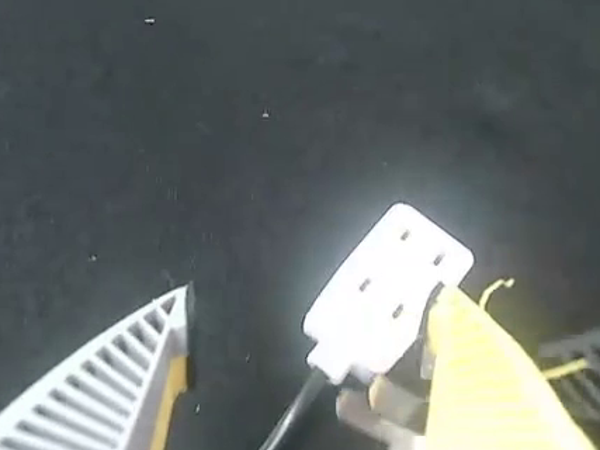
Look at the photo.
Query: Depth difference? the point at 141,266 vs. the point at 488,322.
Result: around 9.0 cm
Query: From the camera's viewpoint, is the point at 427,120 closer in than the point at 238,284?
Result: no
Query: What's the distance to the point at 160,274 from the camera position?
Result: around 19.8 cm
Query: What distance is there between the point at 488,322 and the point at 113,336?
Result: around 6.1 cm
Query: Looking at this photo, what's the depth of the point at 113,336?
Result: around 10.3 cm
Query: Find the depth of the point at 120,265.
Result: around 19.7 cm
